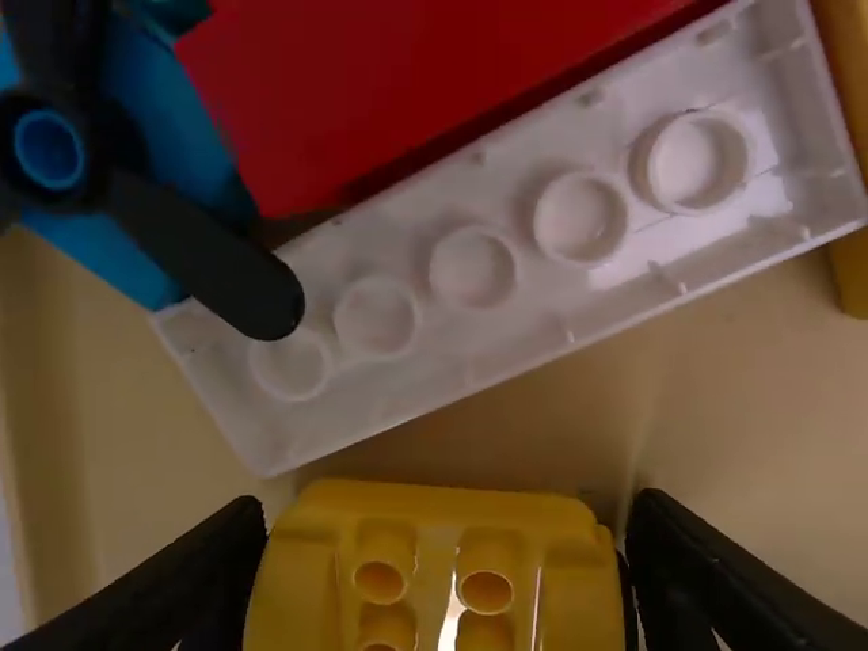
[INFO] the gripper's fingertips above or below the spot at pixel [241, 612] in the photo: above
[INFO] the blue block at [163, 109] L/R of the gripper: left
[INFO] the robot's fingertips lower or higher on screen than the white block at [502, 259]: lower
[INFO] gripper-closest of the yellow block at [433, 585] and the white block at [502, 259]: the yellow block
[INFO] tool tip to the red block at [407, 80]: 7.3 centimeters
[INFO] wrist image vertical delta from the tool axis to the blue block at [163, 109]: up: 6.9 centimeters
